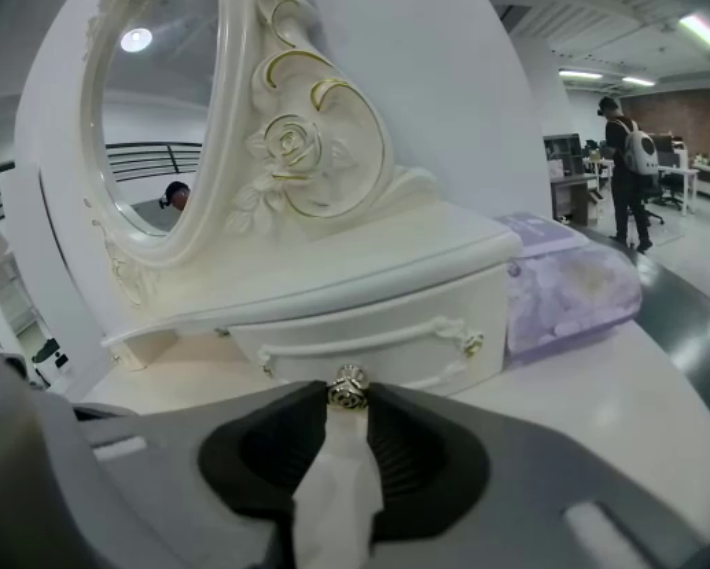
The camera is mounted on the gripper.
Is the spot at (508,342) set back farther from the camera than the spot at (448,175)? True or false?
false
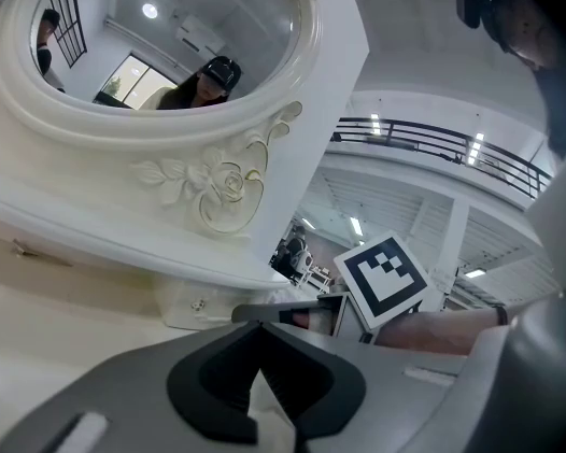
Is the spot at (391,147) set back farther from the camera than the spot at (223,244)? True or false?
true
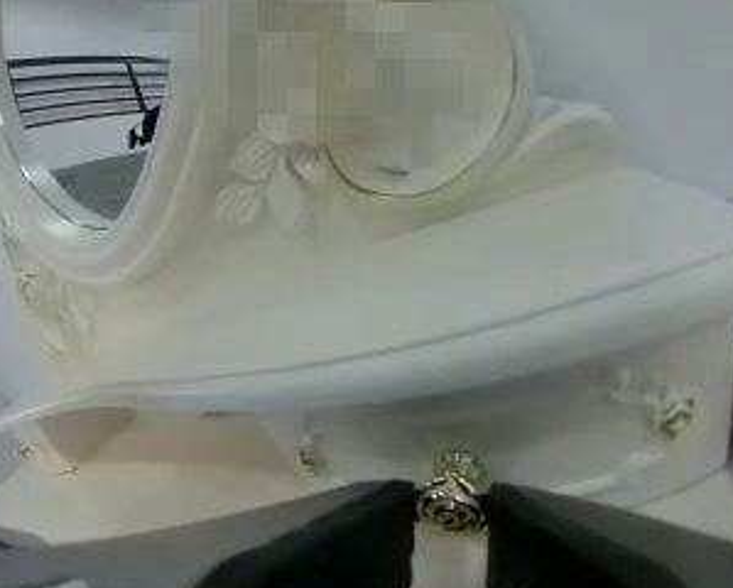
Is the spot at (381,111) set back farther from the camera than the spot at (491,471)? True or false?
true
